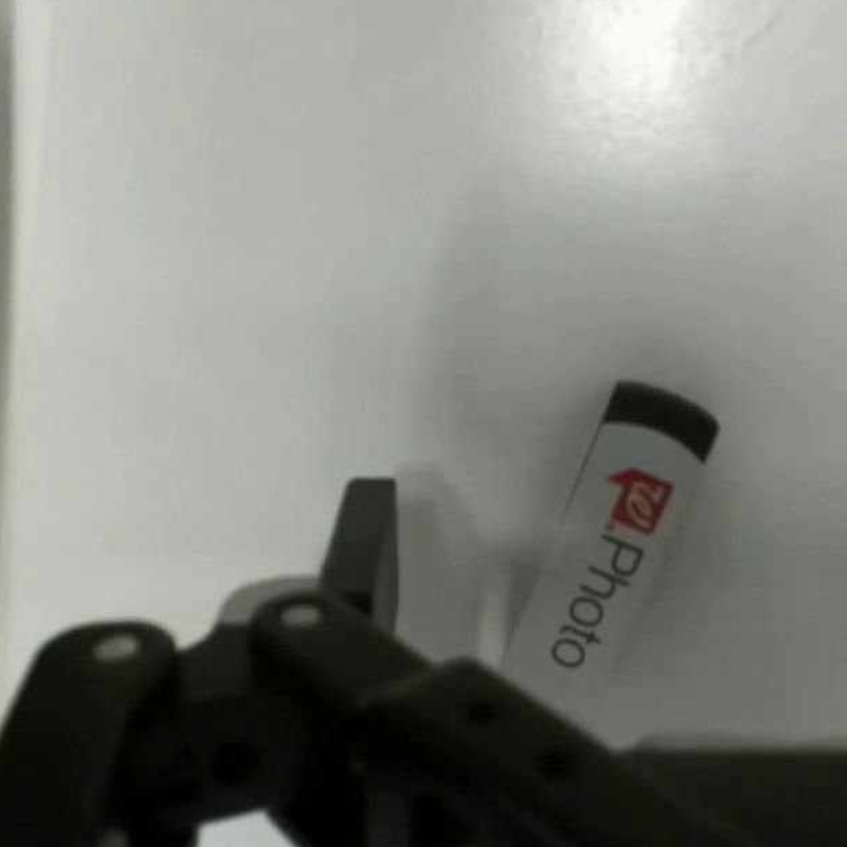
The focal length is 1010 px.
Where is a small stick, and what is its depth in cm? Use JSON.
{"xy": [608, 539], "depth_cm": 16.9}
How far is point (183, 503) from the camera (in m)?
0.195
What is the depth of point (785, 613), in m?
0.176
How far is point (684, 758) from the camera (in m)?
0.095
